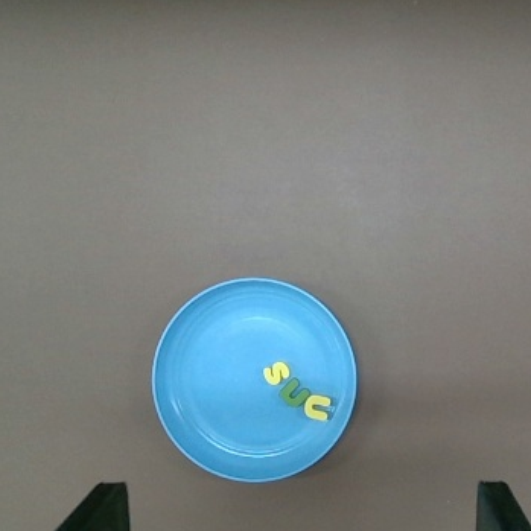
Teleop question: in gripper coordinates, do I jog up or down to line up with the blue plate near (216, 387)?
It's down in the gripper's frame.
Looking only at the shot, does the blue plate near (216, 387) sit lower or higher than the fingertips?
The blue plate near (216, 387) is higher in the shot.
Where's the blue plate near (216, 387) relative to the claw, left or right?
Pretty sure it's left.
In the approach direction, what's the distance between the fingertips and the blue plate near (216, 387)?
Approx. 0.416 metres.
